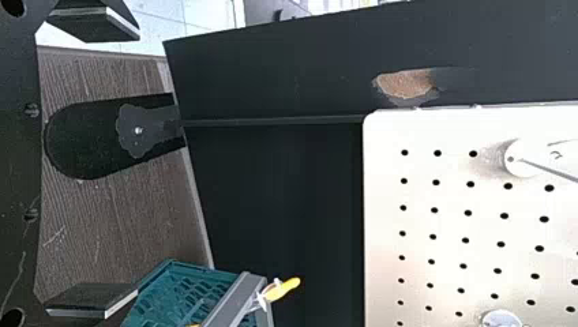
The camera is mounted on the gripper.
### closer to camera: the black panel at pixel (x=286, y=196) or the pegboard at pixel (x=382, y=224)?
pegboard

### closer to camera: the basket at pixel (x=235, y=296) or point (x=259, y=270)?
basket at pixel (x=235, y=296)

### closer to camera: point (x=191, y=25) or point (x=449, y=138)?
point (x=449, y=138)

